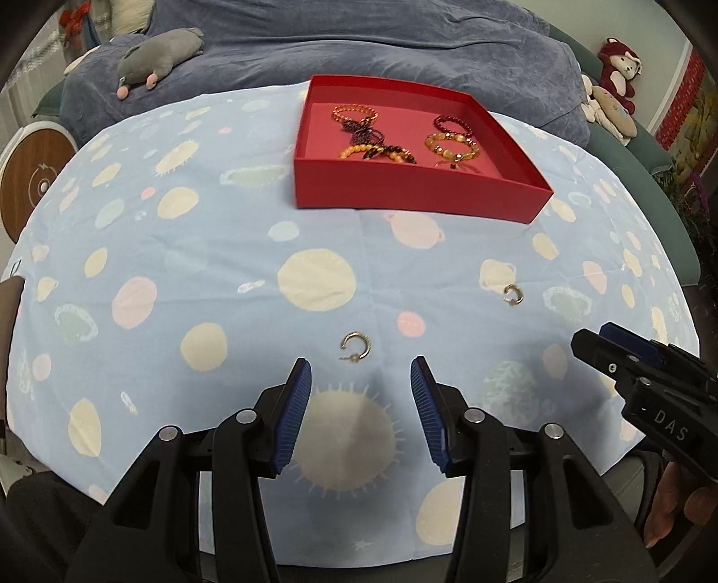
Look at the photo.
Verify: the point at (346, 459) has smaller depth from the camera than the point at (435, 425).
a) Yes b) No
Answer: b
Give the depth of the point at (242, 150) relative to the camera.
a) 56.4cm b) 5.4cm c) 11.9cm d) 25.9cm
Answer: d
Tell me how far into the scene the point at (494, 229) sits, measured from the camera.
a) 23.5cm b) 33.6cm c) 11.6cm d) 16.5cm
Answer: a
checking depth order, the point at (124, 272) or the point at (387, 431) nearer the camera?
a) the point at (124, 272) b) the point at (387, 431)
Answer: b
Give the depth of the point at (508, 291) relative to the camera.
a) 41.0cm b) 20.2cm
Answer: b
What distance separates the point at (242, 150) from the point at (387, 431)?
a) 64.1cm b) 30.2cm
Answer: b
